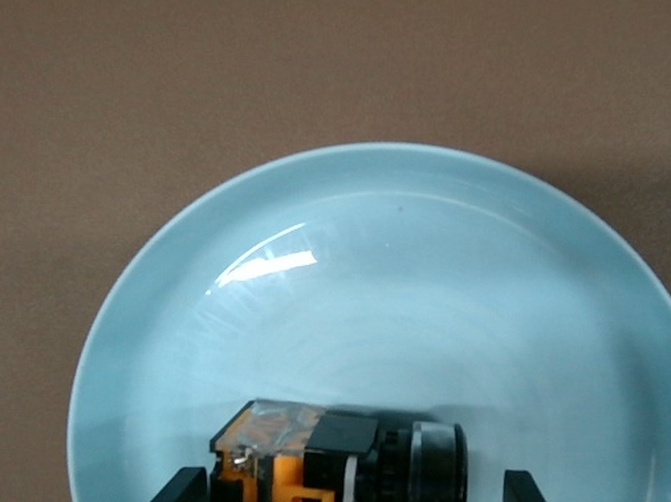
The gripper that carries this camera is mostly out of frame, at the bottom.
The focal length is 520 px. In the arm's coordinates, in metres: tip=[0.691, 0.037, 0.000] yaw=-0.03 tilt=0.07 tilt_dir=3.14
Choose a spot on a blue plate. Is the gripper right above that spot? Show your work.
Blue plate: at (419, 278)
Where the gripper would land: (355, 499)
Offset right in the image ≈ 0.022 m
Offset up in the image ≈ 0.071 m
Image right, in the arm's axes = (cos(yaw), sin(yaw)) = (cos(-0.03), sin(-0.03)) = (1.000, -0.030)
Image up, in the arm's axes = (-sin(yaw), cos(yaw)) = (0.030, 1.000)
Move = offset right × image right + offset up × image up = 0.022 × (1.000, -0.030) + 0.071 × (0.030, 1.000) = (0.024, 0.070) m
New position = tip + move = (0.691, 0.037) + (0.024, 0.070) = (0.715, 0.107) m
Distance to move = √(0.024² + 0.070²) = 0.074 m
Lined up (within 0.02 m)? 0.074 ≥ 0.02, so no
